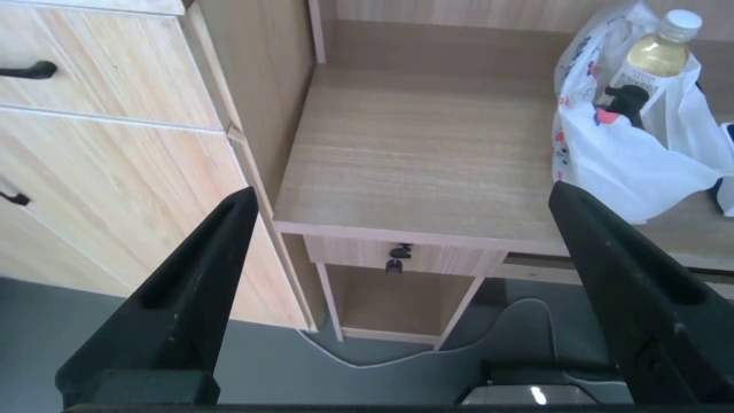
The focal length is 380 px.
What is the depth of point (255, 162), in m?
0.48
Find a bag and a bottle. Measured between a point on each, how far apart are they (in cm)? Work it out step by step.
Bag: at (640, 168), depth ≈ 42.2 cm
Bottle: at (656, 61), depth ≈ 46.0 cm
Gap in the image plane ≈ 14.3 cm
Depth gap = 46.0 − 42.2 = 3.8 cm
Total distance = √(gap in the image plane² + depth gap²) = √(14.3² + 3.8²) = 14.8 cm
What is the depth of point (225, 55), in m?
0.37
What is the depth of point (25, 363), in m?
1.09
